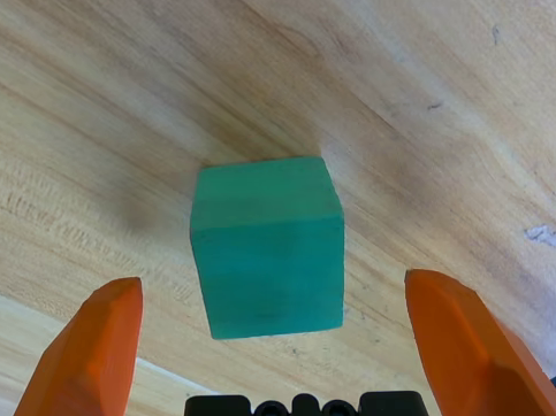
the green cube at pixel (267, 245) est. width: 1.6 inches
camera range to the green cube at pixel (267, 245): 4.7 inches
